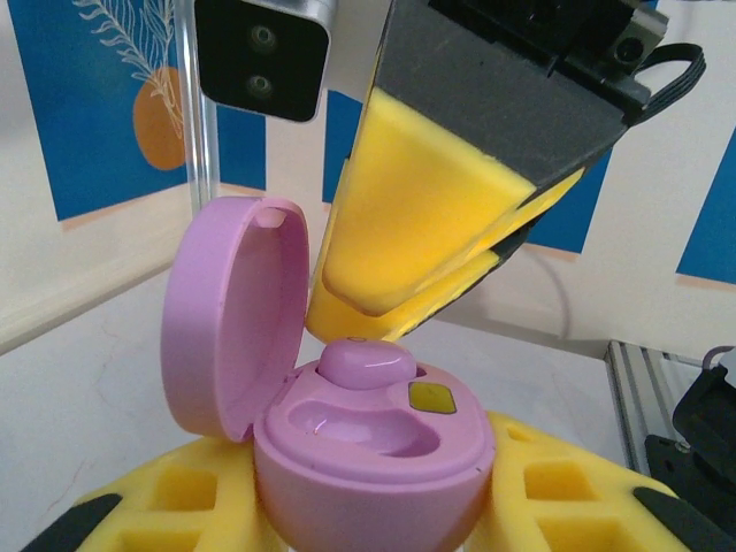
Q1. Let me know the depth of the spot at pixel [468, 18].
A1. approx. 110 millimetres

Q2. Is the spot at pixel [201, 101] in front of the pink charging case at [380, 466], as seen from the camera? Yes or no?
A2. no

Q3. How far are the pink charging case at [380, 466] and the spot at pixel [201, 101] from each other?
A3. approx. 816 millimetres

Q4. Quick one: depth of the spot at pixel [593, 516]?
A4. approx. 56 millimetres

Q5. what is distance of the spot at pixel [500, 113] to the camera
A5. approx. 87 millimetres

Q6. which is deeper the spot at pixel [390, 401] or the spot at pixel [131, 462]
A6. the spot at pixel [131, 462]

